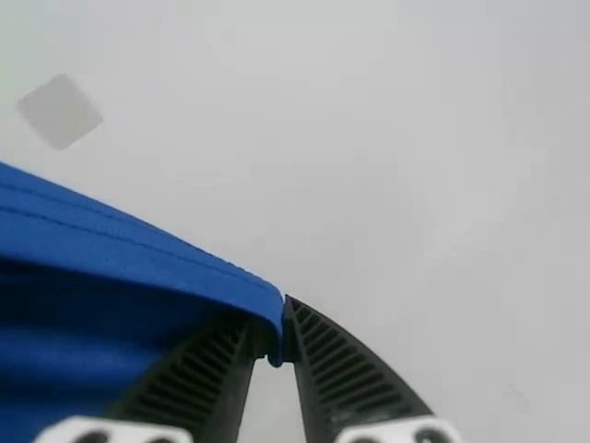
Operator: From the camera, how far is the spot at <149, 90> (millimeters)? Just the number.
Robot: 425
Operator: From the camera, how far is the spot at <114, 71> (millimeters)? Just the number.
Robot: 428
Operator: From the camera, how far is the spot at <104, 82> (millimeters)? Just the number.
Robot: 430
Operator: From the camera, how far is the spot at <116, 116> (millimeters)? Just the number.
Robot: 429
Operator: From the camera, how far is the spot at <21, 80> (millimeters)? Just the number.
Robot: 415
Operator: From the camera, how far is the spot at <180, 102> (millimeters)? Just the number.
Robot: 418
